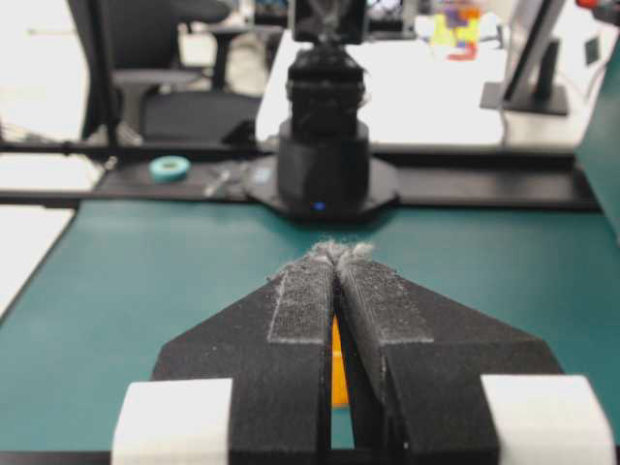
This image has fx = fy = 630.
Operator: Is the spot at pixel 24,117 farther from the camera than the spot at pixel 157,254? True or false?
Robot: True.
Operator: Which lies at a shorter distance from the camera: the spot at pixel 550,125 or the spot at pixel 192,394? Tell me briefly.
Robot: The spot at pixel 192,394.
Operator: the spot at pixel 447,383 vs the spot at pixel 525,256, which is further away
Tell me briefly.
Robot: The spot at pixel 525,256, by depth.
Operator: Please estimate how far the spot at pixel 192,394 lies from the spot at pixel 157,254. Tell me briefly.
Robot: About 614 millimetres, straight-line.
